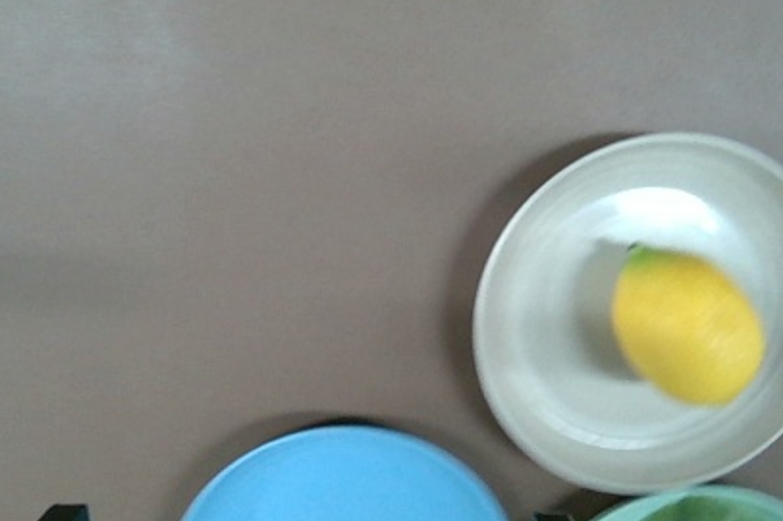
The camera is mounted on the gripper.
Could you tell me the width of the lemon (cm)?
7.4cm

